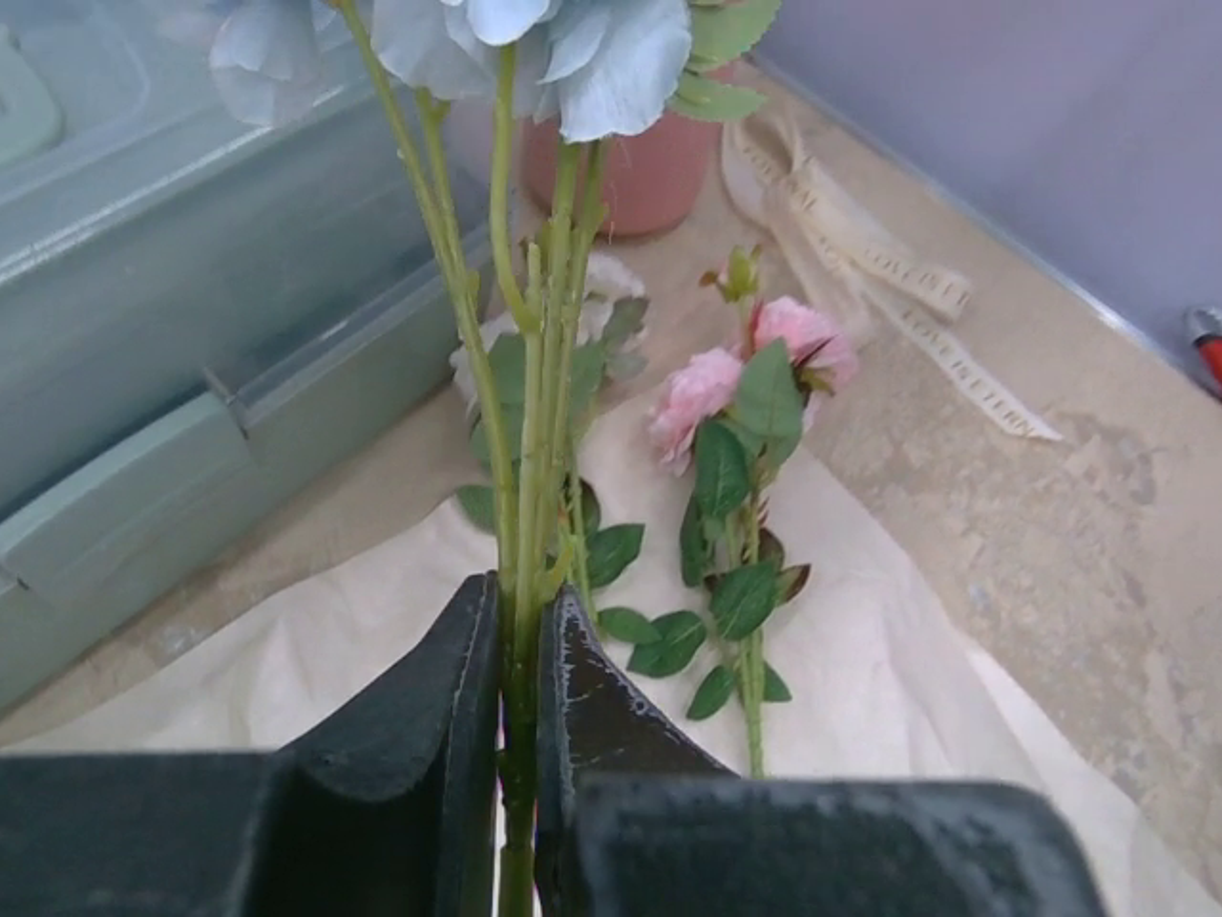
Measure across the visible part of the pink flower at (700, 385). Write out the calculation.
Real span ≈ 6.3 cm
Edges: (658, 452), (724, 350)
Apparent span = √((724 − 658)² + (452 − 350)²) = 121 px
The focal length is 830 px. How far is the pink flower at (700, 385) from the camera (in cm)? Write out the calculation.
Distance = focal length × real span ÷ apparent span = 830 × 6.3 ÷ 121 = 43.2 cm
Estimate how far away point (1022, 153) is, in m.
0.596
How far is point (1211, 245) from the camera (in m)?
0.541
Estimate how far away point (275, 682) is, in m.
0.382
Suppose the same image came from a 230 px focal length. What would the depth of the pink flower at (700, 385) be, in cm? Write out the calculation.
Distance = focal length × real span ÷ apparent span = 230 × 6.3 ÷ 121 = 12.0 cm
